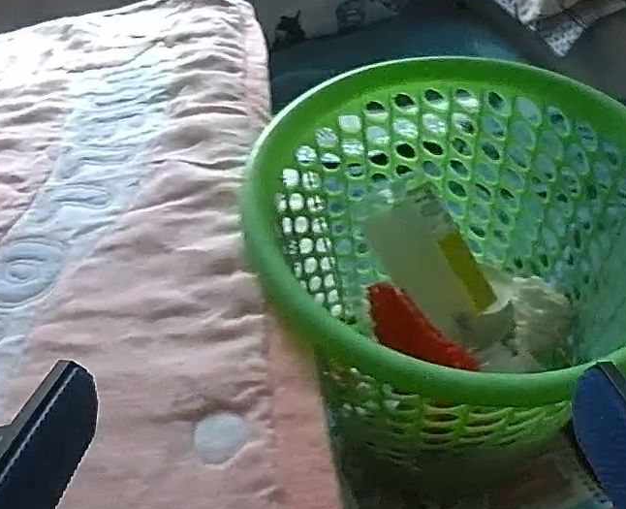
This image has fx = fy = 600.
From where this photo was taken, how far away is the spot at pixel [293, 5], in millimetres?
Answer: 1175 mm
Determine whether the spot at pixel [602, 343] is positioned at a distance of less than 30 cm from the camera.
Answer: no
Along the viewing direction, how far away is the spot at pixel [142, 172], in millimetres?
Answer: 366 mm
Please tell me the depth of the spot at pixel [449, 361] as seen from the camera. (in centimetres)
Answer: 34.8 cm
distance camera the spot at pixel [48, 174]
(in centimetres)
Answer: 38.0 cm
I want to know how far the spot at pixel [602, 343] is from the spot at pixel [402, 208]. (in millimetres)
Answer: 172 mm
